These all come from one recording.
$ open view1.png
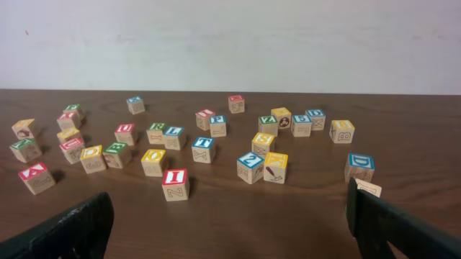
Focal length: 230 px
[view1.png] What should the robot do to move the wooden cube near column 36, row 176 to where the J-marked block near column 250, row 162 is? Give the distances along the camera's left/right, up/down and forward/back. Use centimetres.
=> right: 30.1 cm, up: 2.0 cm, back: 0.3 cm
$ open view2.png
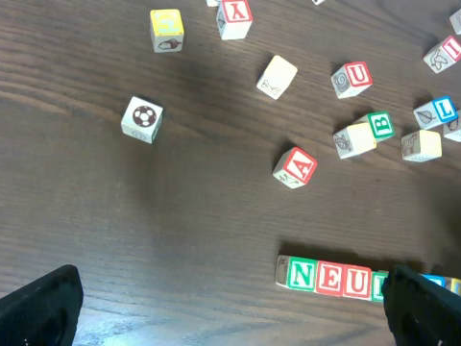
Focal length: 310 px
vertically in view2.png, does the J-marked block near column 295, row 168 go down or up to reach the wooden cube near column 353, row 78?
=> up
